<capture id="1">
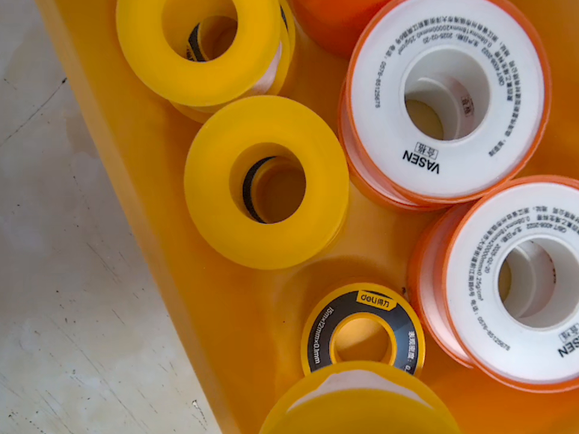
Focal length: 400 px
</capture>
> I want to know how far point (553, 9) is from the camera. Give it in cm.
13.7 cm
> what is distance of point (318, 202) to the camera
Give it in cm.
14.4 cm
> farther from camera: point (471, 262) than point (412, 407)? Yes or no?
yes
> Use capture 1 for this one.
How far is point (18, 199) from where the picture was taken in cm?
20.6 cm
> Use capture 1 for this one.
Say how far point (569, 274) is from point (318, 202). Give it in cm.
9.4 cm
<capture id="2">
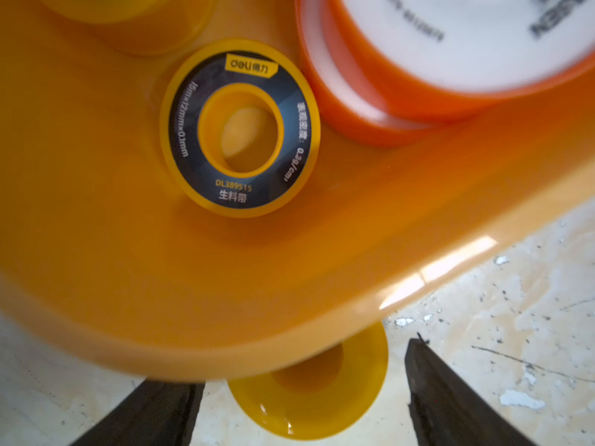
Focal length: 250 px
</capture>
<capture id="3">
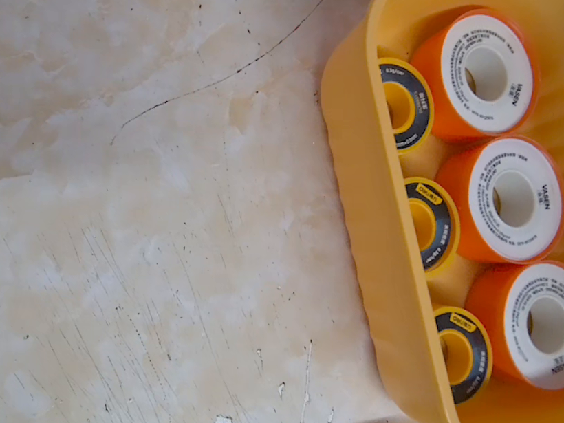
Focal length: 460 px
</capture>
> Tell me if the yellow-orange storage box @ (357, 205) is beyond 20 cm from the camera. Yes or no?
yes
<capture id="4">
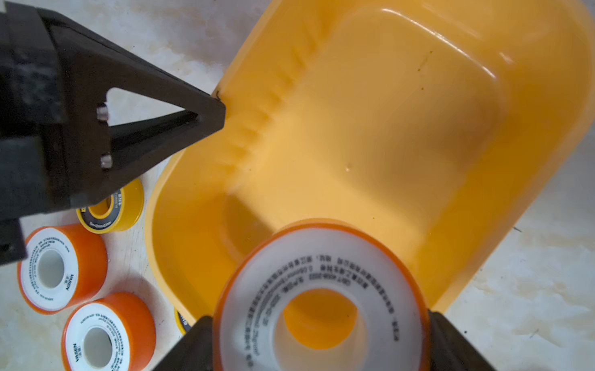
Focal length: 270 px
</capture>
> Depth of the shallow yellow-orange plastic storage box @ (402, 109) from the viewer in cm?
19.5 cm
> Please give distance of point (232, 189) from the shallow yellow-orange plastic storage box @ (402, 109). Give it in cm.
14.7 cm
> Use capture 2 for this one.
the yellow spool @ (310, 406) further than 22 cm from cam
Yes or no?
no
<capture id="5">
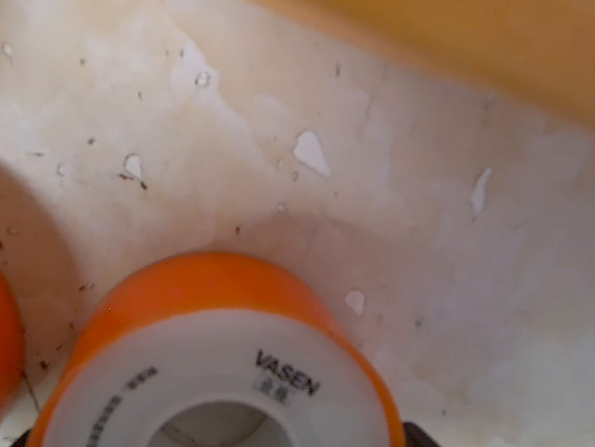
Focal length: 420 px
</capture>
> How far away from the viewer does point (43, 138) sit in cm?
8.0 cm
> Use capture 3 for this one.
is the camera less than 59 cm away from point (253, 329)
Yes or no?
yes
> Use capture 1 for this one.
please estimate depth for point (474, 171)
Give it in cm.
13.1 cm
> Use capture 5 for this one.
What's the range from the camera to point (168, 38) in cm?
8.1 cm
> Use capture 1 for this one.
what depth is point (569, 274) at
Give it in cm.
13.0 cm
